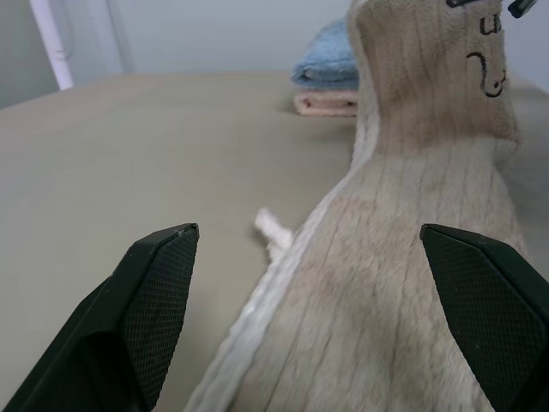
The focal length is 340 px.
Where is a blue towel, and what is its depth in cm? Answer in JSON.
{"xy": [327, 68], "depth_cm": 35.9}
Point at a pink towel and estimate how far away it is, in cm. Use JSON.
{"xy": [311, 102], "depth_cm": 40.0}
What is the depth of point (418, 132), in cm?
25.8
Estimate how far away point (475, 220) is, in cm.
18.1
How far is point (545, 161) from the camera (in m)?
0.242
